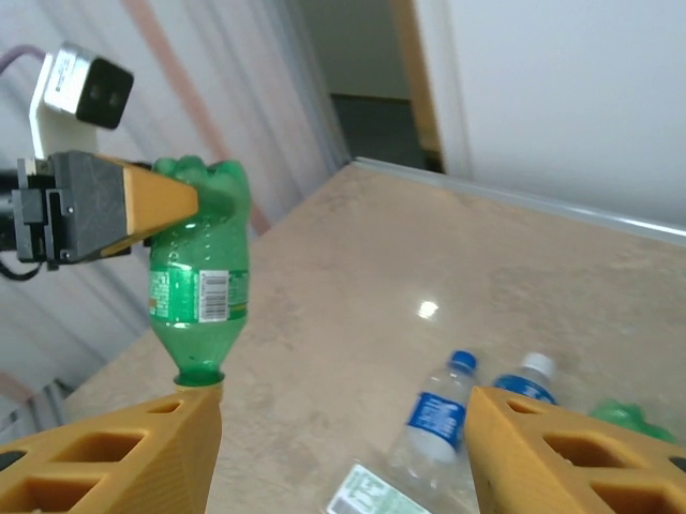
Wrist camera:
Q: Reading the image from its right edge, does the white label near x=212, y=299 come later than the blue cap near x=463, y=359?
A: yes
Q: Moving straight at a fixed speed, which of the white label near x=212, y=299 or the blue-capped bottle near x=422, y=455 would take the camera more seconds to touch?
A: the blue-capped bottle
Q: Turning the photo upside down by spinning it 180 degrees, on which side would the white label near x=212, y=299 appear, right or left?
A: right
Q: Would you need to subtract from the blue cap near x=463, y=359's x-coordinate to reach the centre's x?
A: yes
